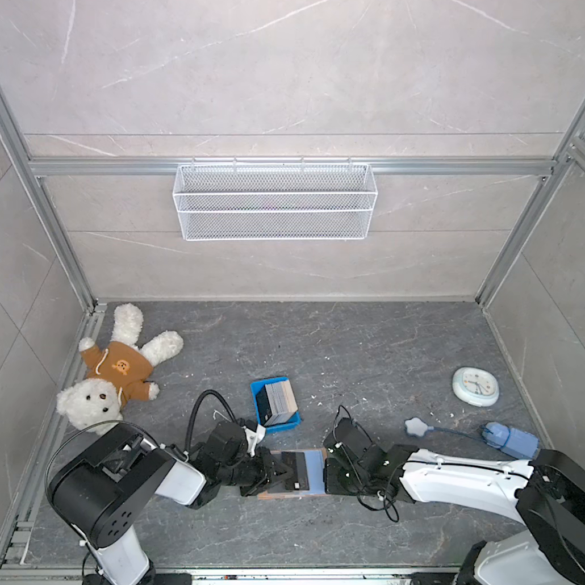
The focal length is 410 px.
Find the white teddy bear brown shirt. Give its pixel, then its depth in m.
(118, 370), 0.974 m
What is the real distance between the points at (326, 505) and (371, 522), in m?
0.09
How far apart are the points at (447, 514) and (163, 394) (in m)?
0.69
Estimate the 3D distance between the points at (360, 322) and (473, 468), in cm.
67.9
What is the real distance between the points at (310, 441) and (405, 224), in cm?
60.2
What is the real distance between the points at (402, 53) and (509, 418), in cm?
82.5
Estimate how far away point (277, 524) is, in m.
0.83
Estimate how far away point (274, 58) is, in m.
0.78
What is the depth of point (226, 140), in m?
0.90
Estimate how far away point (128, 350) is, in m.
1.01
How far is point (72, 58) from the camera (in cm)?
78.2
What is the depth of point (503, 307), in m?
1.21
